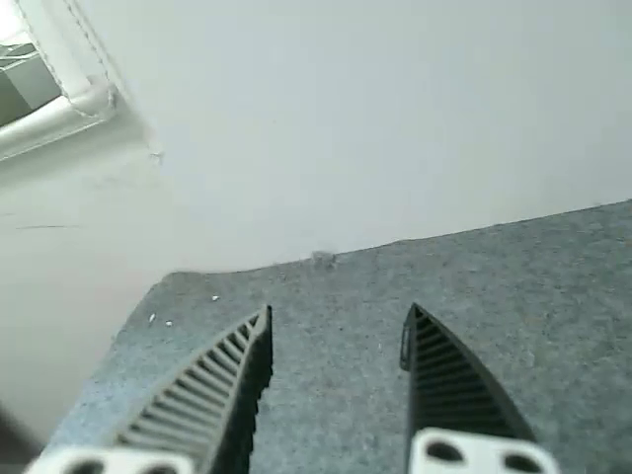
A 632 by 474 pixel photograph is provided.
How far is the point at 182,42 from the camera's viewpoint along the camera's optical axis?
1.480ft

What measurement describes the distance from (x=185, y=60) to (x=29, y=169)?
295 millimetres

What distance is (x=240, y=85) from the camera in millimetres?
469

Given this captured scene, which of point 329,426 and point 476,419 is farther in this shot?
point 329,426

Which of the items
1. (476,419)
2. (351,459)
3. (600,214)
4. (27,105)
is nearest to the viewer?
(476,419)

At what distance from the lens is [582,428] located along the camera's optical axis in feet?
0.922

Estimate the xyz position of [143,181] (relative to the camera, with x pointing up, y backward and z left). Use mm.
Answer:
(78, -571, 220)

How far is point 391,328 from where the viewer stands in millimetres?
406

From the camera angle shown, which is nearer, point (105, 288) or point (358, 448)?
point (358, 448)

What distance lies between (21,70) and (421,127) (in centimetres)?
53.9

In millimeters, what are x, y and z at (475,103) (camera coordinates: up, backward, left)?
(131, -422, -151)

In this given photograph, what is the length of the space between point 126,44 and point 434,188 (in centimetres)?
35.6

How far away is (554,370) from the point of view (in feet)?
1.047

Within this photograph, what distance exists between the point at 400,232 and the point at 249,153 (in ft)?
0.660

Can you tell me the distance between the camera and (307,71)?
0.450 meters

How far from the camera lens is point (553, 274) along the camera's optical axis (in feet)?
1.314

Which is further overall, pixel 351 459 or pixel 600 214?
pixel 600 214

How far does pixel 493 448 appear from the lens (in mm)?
72

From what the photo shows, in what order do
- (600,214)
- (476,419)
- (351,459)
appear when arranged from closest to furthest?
(476,419), (351,459), (600,214)

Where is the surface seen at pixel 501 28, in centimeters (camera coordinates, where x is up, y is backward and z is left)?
(18.6, -38.9, -16.1)

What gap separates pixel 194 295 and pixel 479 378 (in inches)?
20.91

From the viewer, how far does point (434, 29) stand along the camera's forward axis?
1.323 feet

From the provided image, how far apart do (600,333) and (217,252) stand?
459 millimetres
